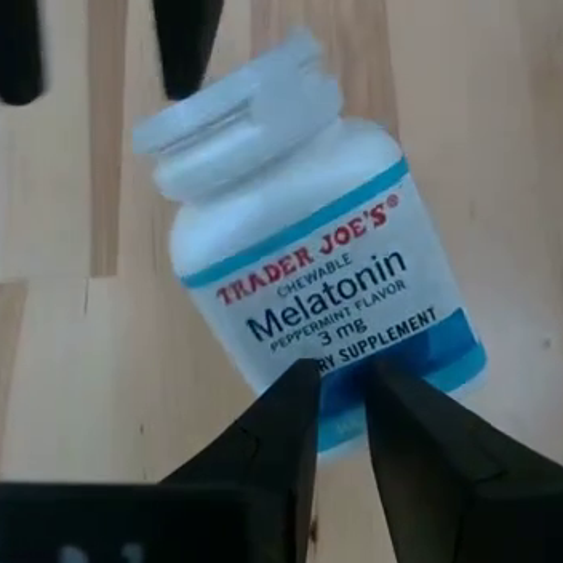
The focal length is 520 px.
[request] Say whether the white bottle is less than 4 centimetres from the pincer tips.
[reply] yes
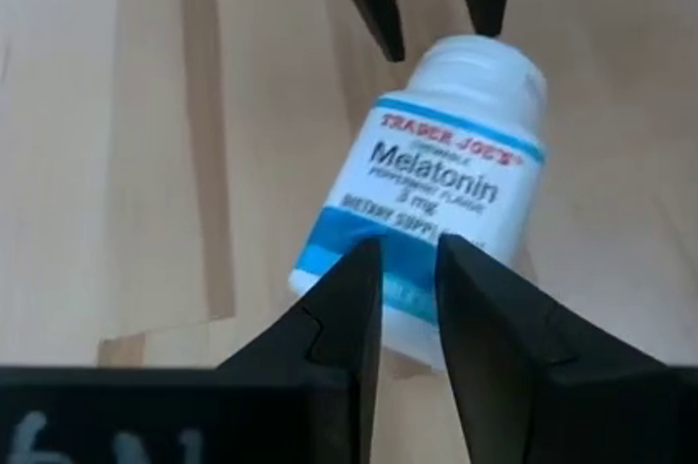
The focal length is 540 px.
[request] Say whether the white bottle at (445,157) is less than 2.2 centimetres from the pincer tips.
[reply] no
